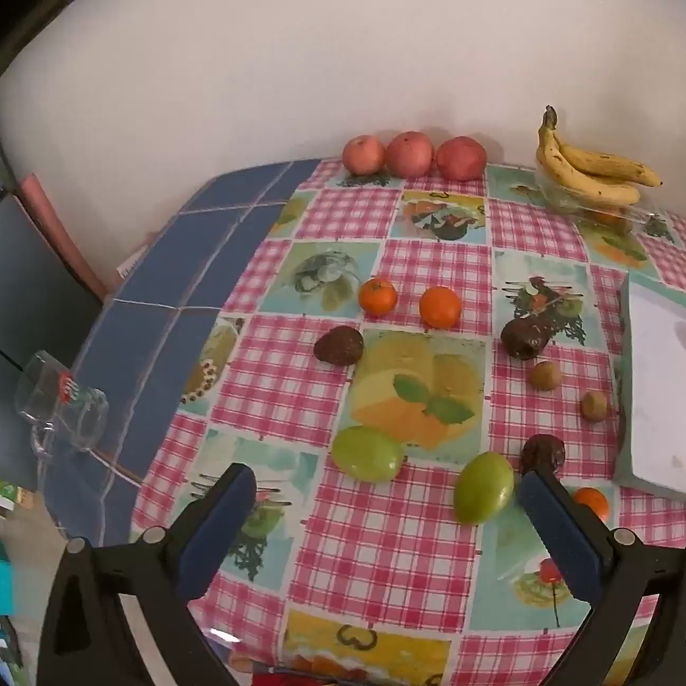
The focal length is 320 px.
The dark fruit near (x=341, y=346) width, in centimetres?
=> 4.3 cm
Determine the physical width of the green fruit near (x=367, y=453). In centimetres, please.
=> 4.9 cm
Which one's further back, the dark fruit near (x=341, y=346) or the green fruit near (x=367, y=453)?
=> The dark fruit
How far from the dark fruit near (x=341, y=346) is the green fruit near (x=367, y=453), in centimetres?
=> 9.5 cm
